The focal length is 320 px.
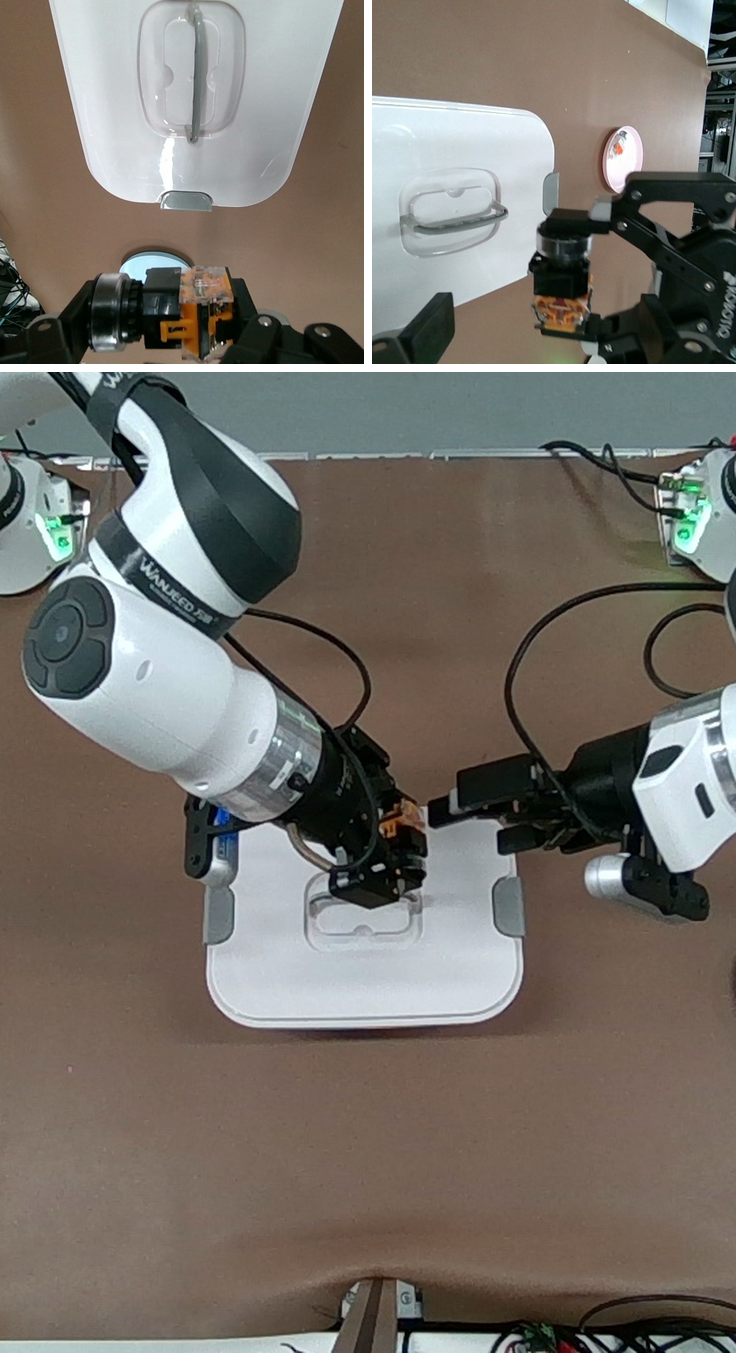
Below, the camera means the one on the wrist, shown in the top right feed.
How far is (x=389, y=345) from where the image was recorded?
10.9 cm

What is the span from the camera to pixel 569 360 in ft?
2.73

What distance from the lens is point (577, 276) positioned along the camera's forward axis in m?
0.20

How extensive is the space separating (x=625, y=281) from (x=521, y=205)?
690 mm

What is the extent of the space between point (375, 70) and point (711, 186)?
0.43 metres

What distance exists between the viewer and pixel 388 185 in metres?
0.31

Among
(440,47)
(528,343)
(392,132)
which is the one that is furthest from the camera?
(528,343)

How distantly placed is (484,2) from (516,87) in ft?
0.46

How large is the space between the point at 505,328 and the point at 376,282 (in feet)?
1.33

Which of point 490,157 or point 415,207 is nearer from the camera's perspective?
point 415,207

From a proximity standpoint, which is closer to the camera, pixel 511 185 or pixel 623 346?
pixel 623 346

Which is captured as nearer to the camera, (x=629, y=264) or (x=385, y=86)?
(x=385, y=86)

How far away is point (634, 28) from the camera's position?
2.791ft

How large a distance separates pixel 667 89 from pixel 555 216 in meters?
0.96

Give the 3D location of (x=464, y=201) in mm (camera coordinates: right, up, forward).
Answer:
(-103, -23, 373)

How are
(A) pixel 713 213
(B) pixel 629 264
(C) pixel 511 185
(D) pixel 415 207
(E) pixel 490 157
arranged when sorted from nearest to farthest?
(A) pixel 713 213, (D) pixel 415 207, (E) pixel 490 157, (C) pixel 511 185, (B) pixel 629 264

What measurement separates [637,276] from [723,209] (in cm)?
95.4

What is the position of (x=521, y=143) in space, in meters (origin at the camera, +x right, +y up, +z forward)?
(-0.042, 0.050, 0.422)

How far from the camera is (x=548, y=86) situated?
25.63 inches

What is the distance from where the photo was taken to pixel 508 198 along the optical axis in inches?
16.49

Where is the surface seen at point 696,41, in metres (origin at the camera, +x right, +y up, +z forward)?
(0.521, 0.515, 1.159)

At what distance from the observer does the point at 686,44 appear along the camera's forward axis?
3.592 ft

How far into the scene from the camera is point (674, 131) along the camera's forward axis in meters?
1.11
